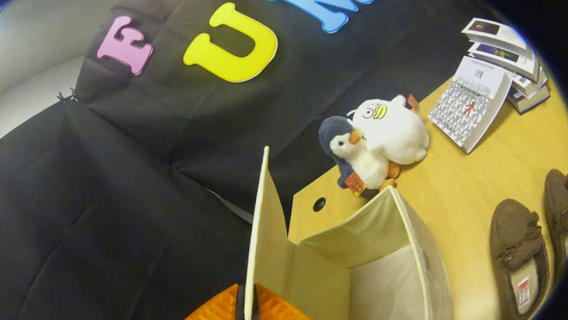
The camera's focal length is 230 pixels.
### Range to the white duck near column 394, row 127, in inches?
roughly 18 inches

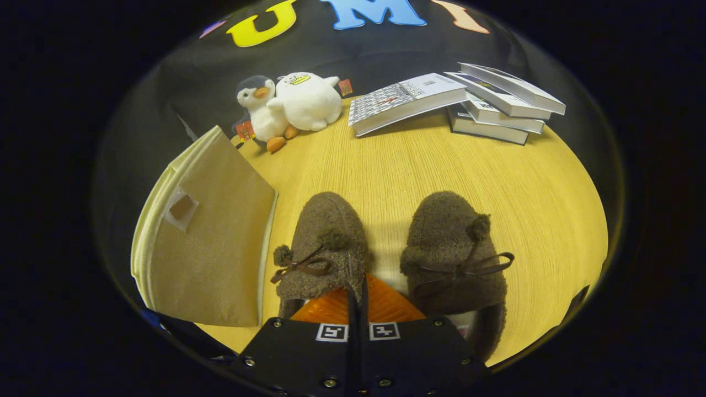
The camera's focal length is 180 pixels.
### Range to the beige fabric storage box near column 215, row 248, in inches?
roughly 6 inches

